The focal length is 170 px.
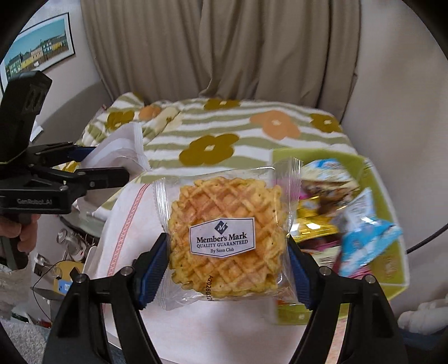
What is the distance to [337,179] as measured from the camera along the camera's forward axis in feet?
0.81

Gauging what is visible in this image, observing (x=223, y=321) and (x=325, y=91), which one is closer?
(x=223, y=321)

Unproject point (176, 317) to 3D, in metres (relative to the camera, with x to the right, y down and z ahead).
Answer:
(-0.093, 0.240, 0.252)

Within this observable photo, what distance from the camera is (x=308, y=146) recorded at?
2.662 feet

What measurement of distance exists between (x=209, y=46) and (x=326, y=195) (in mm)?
1210

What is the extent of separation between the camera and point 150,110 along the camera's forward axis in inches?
40.84

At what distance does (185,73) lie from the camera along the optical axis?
1.15 meters

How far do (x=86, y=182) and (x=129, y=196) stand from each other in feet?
1.27

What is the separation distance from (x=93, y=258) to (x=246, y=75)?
55.45 inches

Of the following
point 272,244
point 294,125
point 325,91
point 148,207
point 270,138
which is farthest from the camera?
point 325,91

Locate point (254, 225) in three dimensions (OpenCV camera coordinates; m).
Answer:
(0.017, 0.020, 0.096)

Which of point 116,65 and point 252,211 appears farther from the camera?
point 116,65

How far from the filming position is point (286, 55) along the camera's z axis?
0.88m

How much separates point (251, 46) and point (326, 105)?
2.587ft

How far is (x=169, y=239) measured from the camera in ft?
0.34

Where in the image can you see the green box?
(377,198)

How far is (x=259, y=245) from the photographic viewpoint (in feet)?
0.30

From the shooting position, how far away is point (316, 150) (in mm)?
332
